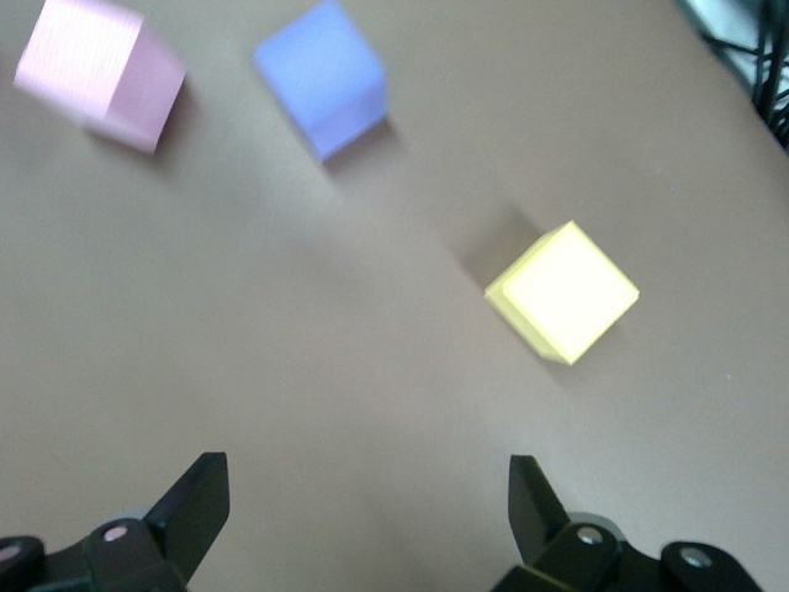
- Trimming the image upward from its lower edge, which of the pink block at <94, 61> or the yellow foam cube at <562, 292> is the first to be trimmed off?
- the yellow foam cube
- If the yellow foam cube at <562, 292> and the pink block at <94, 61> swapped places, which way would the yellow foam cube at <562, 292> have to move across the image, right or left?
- left
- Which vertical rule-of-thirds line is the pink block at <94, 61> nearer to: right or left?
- left
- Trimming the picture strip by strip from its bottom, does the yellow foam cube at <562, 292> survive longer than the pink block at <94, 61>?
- no
